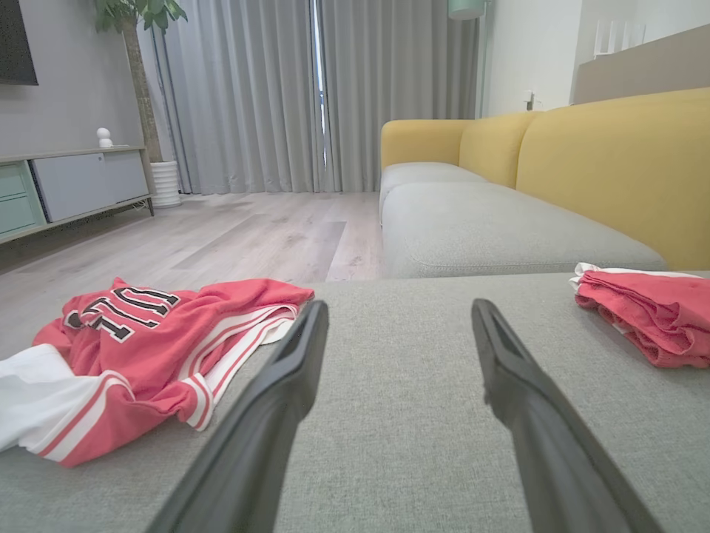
Checking: how far is the jersey at pixel (123, 354) from my camera right now? Give it in centimeters. -> 28
Distance of the TV cabinet at pixel (13, 193) from the lens? Give it in centimeters. -> 181
I'm trying to figure out if the point at (254, 161) or the point at (218, 213) is closer to the camera. Which? -> point at (218, 213)
Looking at this photo, what's the depth of the point at (222, 127)? Give it in centimeters. -> 372
Is the separation between the point at (80, 104) and the camera under 100 cm? Reply YES or NO. -> NO
Which of these two is further from the camera: the point at (498, 101), the point at (61, 195)? -> point at (498, 101)
For this image, determine the depth of the point at (248, 135). Give it in centimeters. -> 372
